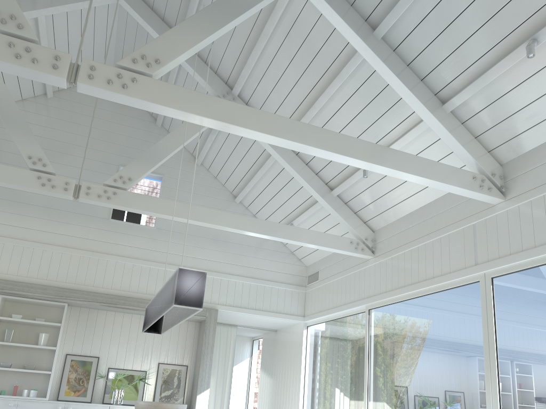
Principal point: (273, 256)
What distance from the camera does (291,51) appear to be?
543cm

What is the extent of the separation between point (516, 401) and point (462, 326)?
3.16 feet

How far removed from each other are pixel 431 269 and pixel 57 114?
6.48 m

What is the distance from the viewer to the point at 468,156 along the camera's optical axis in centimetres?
464

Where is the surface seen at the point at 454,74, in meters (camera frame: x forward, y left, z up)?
(4.40, -1.70, 1.70)

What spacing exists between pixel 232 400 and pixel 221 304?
146 inches

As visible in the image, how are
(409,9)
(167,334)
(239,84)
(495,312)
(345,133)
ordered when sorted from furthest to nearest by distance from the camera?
(167,334), (239,84), (345,133), (495,312), (409,9)

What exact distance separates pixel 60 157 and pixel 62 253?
5.30ft

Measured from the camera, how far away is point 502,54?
401 cm

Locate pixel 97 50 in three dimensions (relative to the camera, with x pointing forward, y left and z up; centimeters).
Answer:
(752, 281, 330)

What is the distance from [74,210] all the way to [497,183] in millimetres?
6171

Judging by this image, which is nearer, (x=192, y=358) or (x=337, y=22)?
(x=337, y=22)

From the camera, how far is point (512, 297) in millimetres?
4399

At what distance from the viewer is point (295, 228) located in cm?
636

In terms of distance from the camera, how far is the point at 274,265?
8.66 meters

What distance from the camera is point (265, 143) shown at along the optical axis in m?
6.56

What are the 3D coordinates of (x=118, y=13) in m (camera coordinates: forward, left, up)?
(6.97, 2.29, 3.60)

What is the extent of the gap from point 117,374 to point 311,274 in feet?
12.2

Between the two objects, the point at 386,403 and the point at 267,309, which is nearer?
the point at 386,403

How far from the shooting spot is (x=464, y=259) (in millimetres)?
5032

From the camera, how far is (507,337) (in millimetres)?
4377

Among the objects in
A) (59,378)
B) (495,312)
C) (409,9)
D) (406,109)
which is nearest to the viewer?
(409,9)

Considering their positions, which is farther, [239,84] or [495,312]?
[239,84]
